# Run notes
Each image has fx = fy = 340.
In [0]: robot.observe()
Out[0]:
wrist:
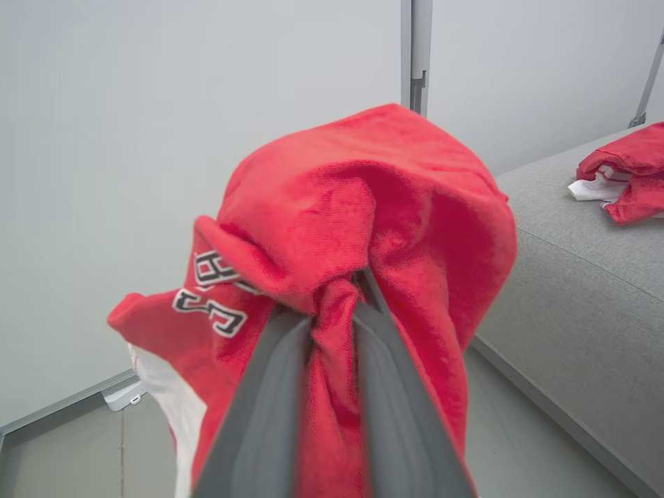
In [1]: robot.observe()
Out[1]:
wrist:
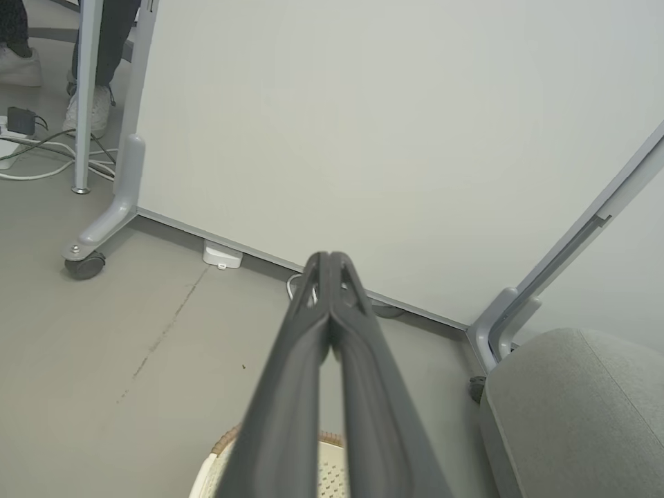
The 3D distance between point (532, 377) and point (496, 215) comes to 35.1 cm.
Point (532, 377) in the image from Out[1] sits 62.0 cm from the camera.
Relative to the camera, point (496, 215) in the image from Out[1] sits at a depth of 77.1 cm.
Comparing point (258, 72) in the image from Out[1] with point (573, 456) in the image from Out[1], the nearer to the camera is point (573, 456) in the image from Out[1].
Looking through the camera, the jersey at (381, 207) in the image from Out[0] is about 9.9 cm away.
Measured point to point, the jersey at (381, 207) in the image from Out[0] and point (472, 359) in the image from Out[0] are 71.5 cm apart.
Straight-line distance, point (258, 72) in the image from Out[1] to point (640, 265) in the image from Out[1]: 102.7 cm.
